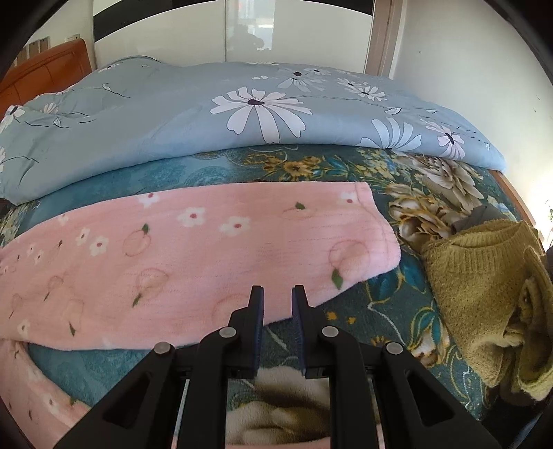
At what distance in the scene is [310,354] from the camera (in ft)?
0.24

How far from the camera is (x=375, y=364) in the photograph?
0.07m

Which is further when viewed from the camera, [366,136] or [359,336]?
[366,136]

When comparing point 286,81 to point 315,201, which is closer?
point 315,201

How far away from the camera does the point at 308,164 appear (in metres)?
0.32

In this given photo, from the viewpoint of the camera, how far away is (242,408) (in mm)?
131

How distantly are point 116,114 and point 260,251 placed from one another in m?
0.63

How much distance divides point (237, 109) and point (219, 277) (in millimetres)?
309

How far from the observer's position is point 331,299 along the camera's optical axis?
0.638 feet

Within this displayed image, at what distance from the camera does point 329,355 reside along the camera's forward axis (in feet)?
0.23

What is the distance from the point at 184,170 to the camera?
1.029 feet

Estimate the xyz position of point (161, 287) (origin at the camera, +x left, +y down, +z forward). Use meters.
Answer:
(0.108, 0.048, 0.177)

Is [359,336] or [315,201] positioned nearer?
[359,336]

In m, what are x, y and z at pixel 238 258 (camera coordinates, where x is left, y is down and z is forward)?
(0.034, 0.019, 0.197)

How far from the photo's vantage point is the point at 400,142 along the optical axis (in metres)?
0.35

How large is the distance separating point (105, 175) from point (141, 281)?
30.5cm

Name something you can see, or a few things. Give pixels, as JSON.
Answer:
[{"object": "mustard-yellow knitted sweater", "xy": [484, 294]}]

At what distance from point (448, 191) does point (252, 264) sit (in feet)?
1.33
